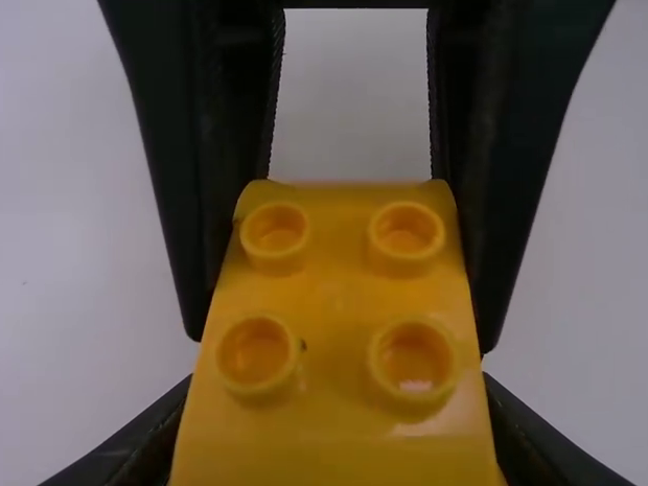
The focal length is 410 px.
1. Is the spot at (361, 442) in front of the spot at (528, 363), as seen from the camera?
Options: No | Yes
Yes
2. Quick one: depth of the spot at (635, 220)?
Options: 132 mm | 258 mm
132 mm
3. distance from camera to the spot at (5, 113)?
Options: 127 mm | 181 mm
181 mm
4. Say how far the spot at (528, 363) is from the spot at (15, 448).
Options: 131 mm | 240 mm
131 mm
5. Less than 300 mm between the lens and the spot at (72, 153)?
Options: Yes | No
Yes
6. If I drew a straight line from the spot at (504, 423) to the spot at (361, 442), how long would it be?
Options: 13 mm | 28 mm | 3 mm | 6 mm
28 mm
